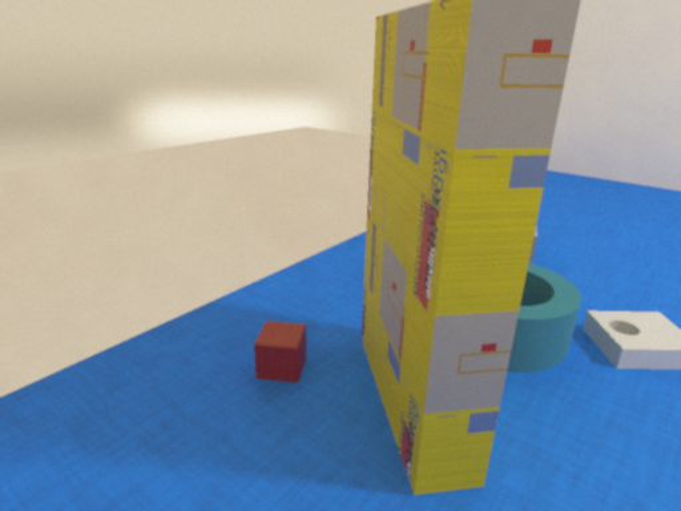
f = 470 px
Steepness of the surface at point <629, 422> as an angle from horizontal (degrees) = 0 degrees
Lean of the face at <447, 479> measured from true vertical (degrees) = 0 degrees
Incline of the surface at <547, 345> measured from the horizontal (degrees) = 90 degrees
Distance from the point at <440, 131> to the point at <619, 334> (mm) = 287 mm
